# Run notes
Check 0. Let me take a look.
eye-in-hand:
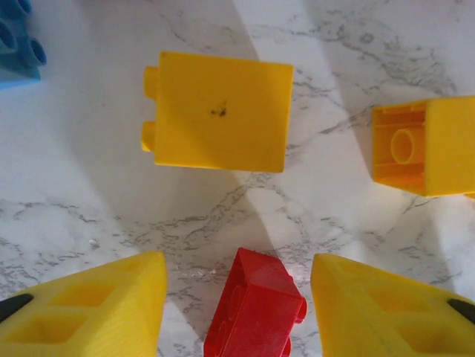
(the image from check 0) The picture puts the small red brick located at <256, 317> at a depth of 9.3 cm.
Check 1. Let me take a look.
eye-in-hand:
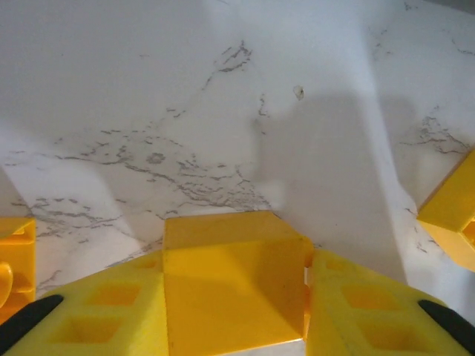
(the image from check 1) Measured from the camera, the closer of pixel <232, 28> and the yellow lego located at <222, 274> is the yellow lego located at <222, 274>.
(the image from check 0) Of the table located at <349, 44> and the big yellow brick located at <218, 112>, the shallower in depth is the big yellow brick.
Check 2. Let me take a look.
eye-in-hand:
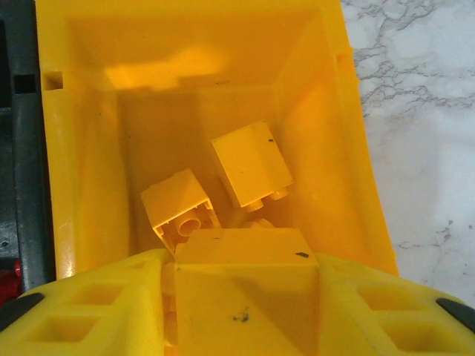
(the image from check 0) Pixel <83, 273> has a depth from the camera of 7.5 cm.
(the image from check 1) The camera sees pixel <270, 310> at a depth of 8.2 cm.
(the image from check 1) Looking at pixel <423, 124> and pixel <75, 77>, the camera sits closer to pixel <75, 77>.
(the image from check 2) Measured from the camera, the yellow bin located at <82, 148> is 10.8 cm away.
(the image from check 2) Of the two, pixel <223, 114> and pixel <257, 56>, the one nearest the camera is pixel <257, 56>.
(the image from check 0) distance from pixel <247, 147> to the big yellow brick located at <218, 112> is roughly 1.3 cm
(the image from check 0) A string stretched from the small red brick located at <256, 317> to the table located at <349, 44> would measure 10.8 cm.
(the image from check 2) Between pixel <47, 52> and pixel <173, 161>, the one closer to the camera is pixel <47, 52>.
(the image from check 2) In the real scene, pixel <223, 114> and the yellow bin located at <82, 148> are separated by 9.7 cm, point to point.
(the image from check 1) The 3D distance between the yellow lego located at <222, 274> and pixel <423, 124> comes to 10.3 cm.
